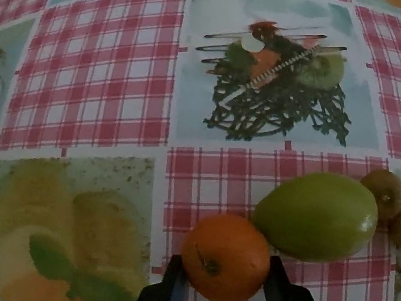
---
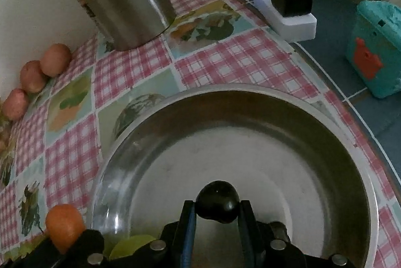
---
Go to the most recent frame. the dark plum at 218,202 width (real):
2.4 cm
